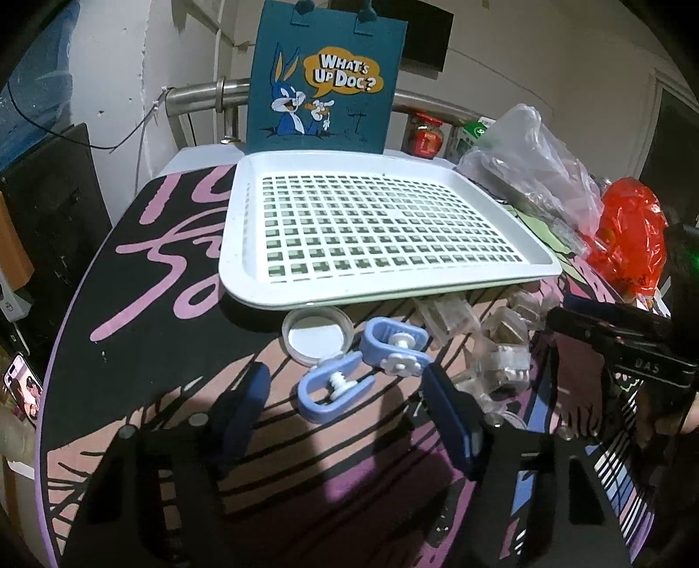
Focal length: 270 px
- open gripper how much for the light blue clip at column 401, row 344? I need it in centimetres.
- 4.1 cm
- How much distance lies between the white grid tray at column 321, row 227 and the blue cartoon tote bag at column 323, row 77, point to point? I need it in centimetres.
- 34.0 cm
- Out of the blue cartoon tote bag at column 323, row 77 and the white grid tray at column 321, row 227, which is closer in?
- the white grid tray
- Tell me how far into the scene the light blue clip at column 401, row 344 sits, measured from the camera. I need it in centimetres.
- 15.2 cm
